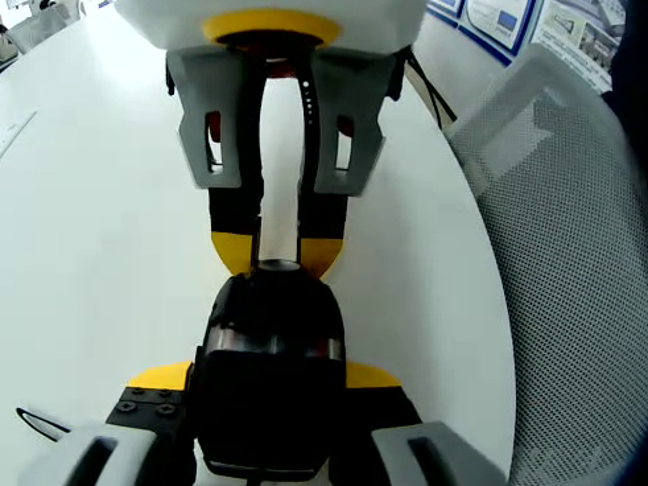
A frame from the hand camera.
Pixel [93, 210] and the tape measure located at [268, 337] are 186 millimeters apart.
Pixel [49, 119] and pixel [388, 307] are 441 millimeters apart.
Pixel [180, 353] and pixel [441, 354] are 160 millimeters apart.
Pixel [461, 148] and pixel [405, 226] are 168 millimeters apart.
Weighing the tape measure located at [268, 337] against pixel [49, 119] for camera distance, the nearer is the tape measure located at [268, 337].
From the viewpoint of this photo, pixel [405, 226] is 209 millimeters away.
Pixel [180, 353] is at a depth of 129 millimeters.
